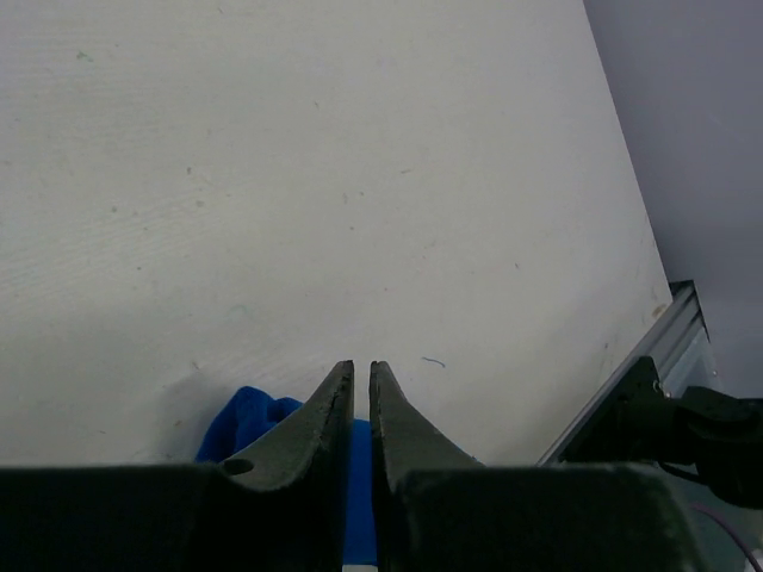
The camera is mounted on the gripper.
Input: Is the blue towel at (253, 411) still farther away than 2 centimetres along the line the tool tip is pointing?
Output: Yep
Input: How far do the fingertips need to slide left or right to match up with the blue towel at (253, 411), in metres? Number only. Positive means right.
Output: -0.060
